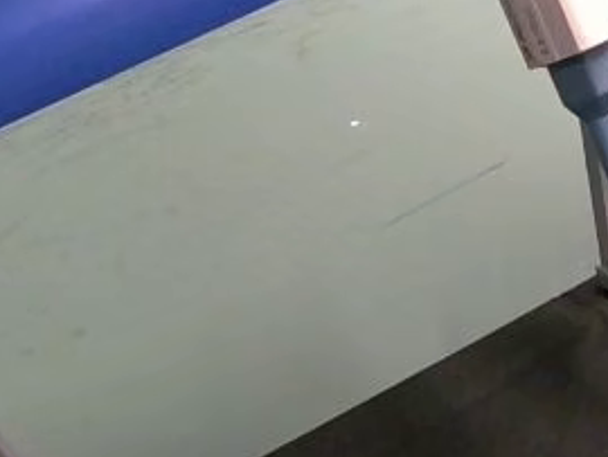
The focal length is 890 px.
**Determine whether the spot at (597, 196) or the spot at (462, 73) is closer to the camera.**
Of the spot at (597, 196) and the spot at (462, 73), the camera is closer to the spot at (597, 196).

**From where this photo was taken, how far away is the spot at (147, 435)? Roughly is fine.**
The spot at (147, 435) is at a depth of 740 mm.

**What's the distance to the spot at (3, 251) from the camera position? Roughly is fine.**
The estimated depth of the spot at (3, 251) from the camera is 667 mm.

**Not the pixel distance, the real one: how far is the spot at (266, 122) from the spot at (3, 251)? Roughly is fine.**
The segment joining the spot at (266, 122) and the spot at (3, 251) has a length of 214 mm.

